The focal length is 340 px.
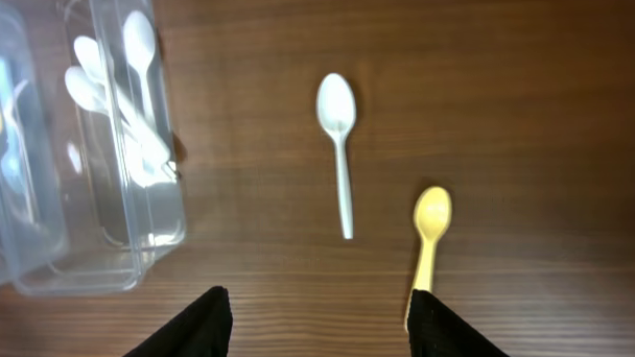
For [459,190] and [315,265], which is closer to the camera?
[459,190]

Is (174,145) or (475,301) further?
(174,145)

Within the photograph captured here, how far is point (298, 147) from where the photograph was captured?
1.165ft

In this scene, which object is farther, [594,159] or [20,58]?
[20,58]

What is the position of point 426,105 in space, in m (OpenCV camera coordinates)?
(0.108, -0.072, 0.335)

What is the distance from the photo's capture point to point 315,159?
354mm

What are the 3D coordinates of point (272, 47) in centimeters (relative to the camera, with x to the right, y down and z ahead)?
(-4.7, -13.5, 34.9)

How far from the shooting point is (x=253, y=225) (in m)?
0.37

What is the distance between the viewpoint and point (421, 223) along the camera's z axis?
337 mm

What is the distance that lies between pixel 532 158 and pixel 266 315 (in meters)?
0.32

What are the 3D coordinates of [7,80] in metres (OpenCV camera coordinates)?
(-0.357, -0.113, 0.389)

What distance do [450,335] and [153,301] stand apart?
41.1 cm

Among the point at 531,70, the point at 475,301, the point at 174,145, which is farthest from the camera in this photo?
the point at 174,145

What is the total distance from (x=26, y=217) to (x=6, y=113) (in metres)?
0.12

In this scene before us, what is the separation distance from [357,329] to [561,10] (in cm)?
37.3

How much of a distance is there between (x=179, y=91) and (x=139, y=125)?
6.1cm

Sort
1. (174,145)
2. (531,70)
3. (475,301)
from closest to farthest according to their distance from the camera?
1. (531,70)
2. (475,301)
3. (174,145)

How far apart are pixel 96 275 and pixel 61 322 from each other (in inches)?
3.44

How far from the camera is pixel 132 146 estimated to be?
379 mm

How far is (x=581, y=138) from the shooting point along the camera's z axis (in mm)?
320

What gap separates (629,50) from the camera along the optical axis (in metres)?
0.31

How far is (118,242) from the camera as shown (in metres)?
0.39

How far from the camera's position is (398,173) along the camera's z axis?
0.34 meters
